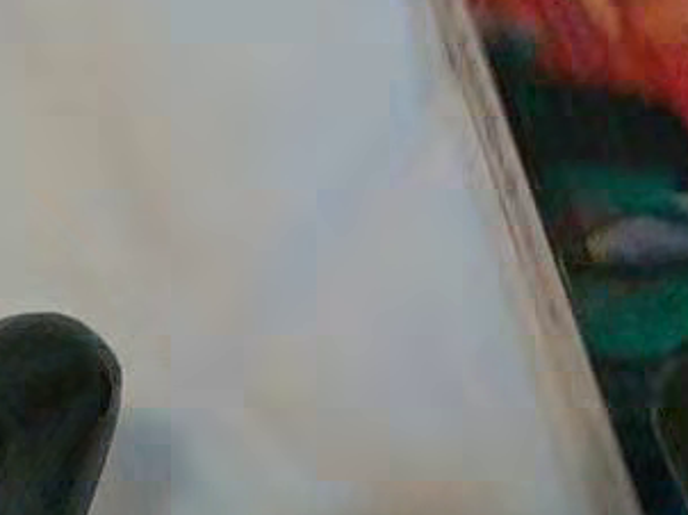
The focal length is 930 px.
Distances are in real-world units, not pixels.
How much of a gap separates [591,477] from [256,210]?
2.67 inches

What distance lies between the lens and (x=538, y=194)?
6.24 inches

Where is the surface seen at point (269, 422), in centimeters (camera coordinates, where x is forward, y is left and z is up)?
(13.7, 1.1, -2.5)

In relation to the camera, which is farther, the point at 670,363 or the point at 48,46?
the point at 48,46

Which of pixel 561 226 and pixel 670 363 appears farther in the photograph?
pixel 561 226

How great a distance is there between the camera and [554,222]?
0.511 feet

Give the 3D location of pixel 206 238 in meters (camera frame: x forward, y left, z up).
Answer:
(0.152, 0.023, 0.003)

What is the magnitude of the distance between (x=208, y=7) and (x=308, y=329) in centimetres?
7.1

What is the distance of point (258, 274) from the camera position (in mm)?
149

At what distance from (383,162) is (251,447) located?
0.056m

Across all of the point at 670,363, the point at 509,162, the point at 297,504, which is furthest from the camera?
the point at 509,162

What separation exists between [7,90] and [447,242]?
0.082 metres

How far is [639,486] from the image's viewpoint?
0.136 metres

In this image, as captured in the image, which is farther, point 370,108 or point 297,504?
point 370,108

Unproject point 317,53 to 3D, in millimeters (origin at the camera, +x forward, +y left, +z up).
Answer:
(174, 5, 38)

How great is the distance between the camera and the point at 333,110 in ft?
0.550

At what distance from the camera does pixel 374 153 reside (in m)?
0.163

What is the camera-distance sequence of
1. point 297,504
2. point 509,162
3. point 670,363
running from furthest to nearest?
1. point 509,162
2. point 297,504
3. point 670,363

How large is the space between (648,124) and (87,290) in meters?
0.099

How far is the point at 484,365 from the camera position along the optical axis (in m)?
0.144

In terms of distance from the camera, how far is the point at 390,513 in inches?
5.19

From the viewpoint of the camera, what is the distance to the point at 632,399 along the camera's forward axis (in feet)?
0.464
